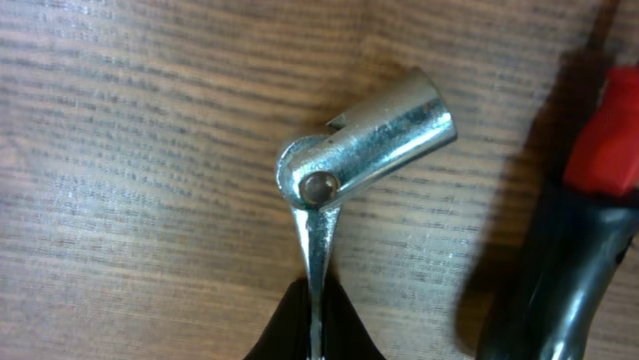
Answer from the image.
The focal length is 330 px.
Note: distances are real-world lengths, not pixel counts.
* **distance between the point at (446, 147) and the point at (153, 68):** 6.8 centimeters
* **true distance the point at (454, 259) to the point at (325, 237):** 3.9 centimeters
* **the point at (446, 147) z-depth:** 7.6 centimeters
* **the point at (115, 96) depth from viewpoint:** 7.2 centimeters
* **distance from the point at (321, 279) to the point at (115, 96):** 6.6 centimeters
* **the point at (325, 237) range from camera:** 7.9 centimeters
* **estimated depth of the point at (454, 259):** 9.1 centimeters
